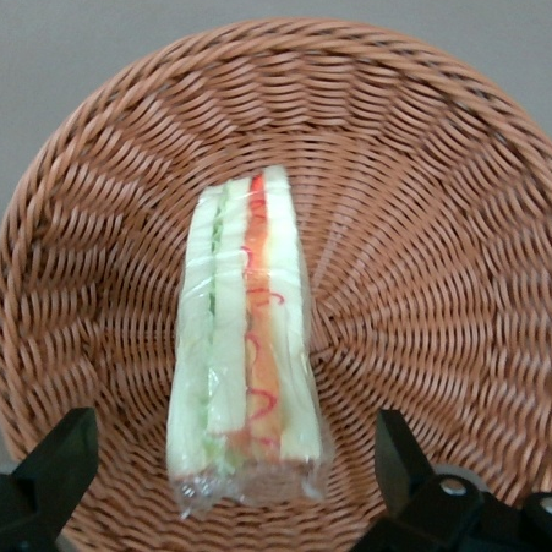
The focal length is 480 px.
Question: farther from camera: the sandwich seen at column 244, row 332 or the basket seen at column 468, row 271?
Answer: The basket

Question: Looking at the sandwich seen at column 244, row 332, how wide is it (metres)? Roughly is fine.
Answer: 0.05 metres

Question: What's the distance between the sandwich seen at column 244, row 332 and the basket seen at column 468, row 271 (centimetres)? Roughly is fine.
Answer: 15 centimetres

